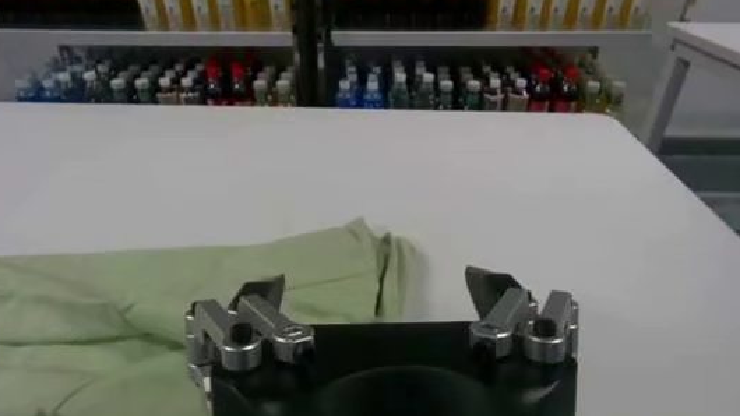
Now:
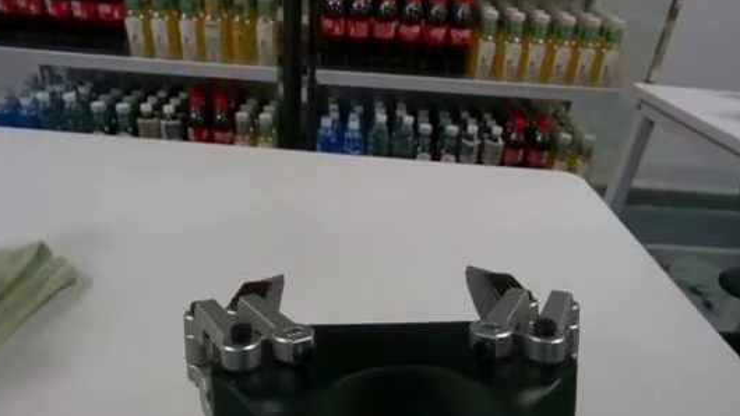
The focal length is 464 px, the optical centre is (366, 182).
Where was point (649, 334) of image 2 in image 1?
[694, 271]
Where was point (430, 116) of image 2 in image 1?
[451, 72]
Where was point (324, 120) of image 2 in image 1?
[343, 83]
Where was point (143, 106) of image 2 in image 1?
[161, 81]
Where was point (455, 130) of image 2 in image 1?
[478, 85]
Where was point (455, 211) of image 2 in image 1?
[482, 159]
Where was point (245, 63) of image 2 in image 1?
[259, 29]
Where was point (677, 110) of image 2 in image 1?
[716, 47]
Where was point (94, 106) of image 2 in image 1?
[114, 84]
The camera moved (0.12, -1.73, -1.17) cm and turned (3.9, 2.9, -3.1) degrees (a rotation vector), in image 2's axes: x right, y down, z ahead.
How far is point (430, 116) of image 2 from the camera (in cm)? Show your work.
Same point in image 1: (451, 72)
Lens distortion: small
Corrected for the turn = (451, 72) rotated by (-3.9, -2.9, 3.1) degrees = (431, 110)
Shift in y = 110 − 116 = -6 px, too small to triangulate
Estimated depth ≈ 152.9 cm
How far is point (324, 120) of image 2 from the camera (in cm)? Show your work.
Same point in image 1: (343, 83)
Lens distortion: small
Corrected for the turn = (343, 83) rotated by (-3.9, -2.9, 3.1) degrees = (324, 114)
Shift in y = 114 − 120 = -6 px, too small to triangulate
Estimated depth ≈ 138.7 cm
